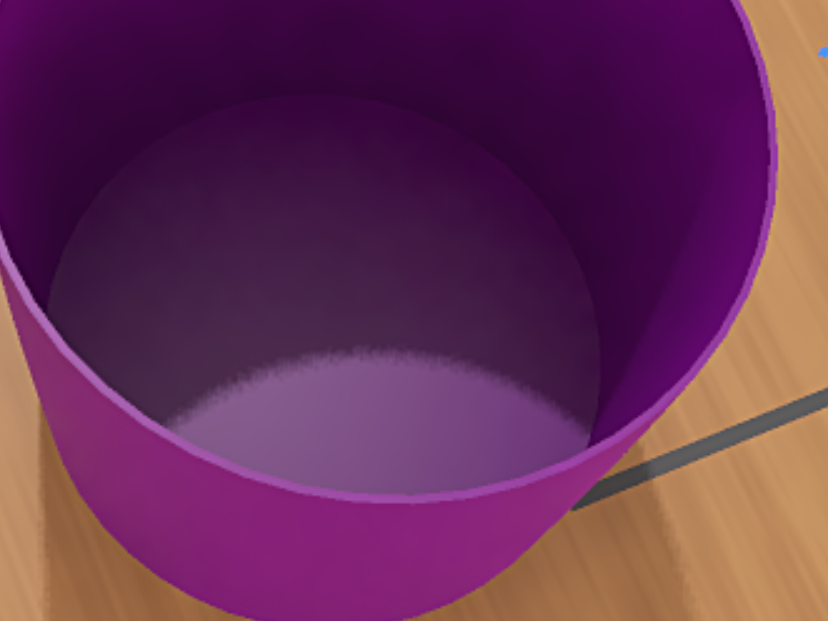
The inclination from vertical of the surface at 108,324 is 90 degrees.
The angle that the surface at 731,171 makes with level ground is 89 degrees.
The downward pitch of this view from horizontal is 67 degrees.
